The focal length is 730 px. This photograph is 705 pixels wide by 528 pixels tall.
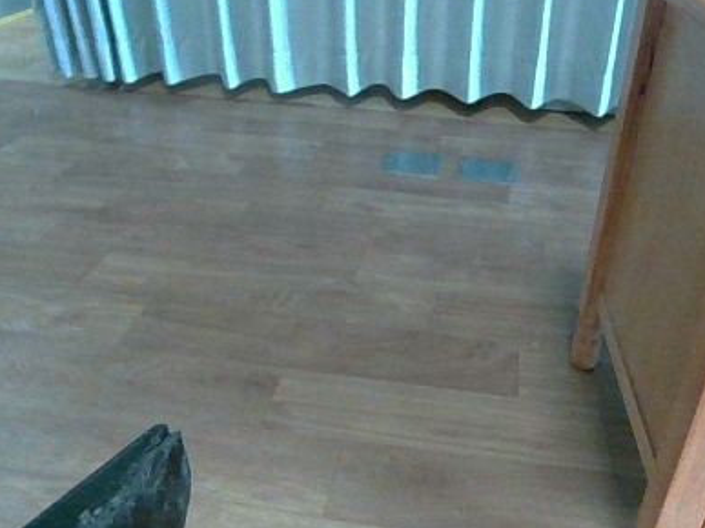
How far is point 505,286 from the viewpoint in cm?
115.0

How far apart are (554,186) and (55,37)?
1.346m

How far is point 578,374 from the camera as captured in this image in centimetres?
95.4

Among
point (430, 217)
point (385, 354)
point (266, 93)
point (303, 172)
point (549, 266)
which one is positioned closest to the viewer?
point (385, 354)

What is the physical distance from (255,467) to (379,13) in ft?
4.387

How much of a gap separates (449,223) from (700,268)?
0.828 meters

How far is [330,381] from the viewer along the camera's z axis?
0.944 metres

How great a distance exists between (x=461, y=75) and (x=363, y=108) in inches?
10.50

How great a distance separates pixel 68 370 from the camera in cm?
96.9

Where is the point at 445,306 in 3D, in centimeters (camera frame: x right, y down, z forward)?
(14.3, 6.6, 110.1)

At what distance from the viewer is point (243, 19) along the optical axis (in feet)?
6.208

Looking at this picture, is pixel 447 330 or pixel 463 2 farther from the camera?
pixel 463 2

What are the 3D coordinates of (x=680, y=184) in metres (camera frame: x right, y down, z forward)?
(0.274, -0.066, 0.592)

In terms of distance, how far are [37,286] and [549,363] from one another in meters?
0.779

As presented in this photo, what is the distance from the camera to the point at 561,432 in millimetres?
854

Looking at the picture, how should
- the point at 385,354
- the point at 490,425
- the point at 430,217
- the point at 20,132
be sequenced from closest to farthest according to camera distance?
the point at 490,425, the point at 385,354, the point at 430,217, the point at 20,132

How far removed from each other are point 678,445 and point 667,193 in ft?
0.743

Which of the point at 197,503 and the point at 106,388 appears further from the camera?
the point at 106,388

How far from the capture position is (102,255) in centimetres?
123.7

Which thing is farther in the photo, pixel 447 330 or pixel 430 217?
pixel 430 217

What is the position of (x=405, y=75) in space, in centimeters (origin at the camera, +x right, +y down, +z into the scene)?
(13.8, -47.9, 188.2)

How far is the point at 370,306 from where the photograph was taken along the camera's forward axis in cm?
110.1

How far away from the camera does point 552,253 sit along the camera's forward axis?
4.098ft
